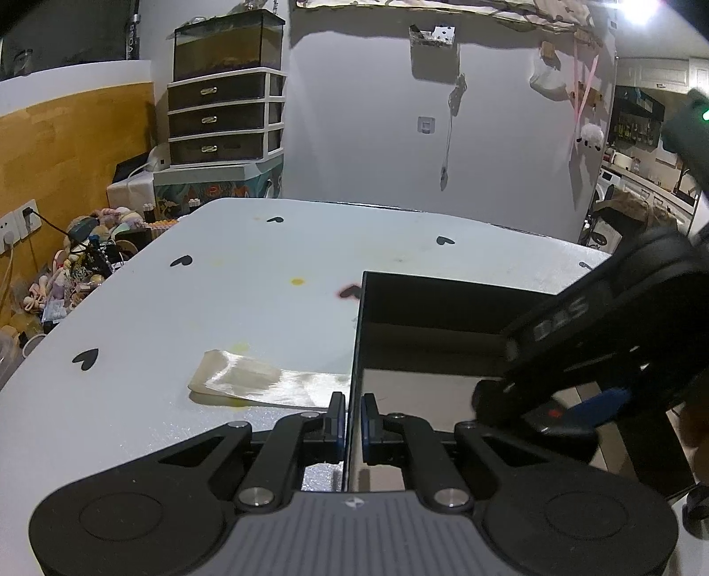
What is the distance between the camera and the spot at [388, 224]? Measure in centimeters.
47.4 centimeters
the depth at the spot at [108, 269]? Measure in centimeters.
56.9 centimeters
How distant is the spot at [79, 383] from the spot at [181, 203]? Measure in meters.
0.795 meters
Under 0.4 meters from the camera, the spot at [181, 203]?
no
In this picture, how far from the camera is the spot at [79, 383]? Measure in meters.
0.198 meters
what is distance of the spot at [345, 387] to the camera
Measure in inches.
8.9 inches
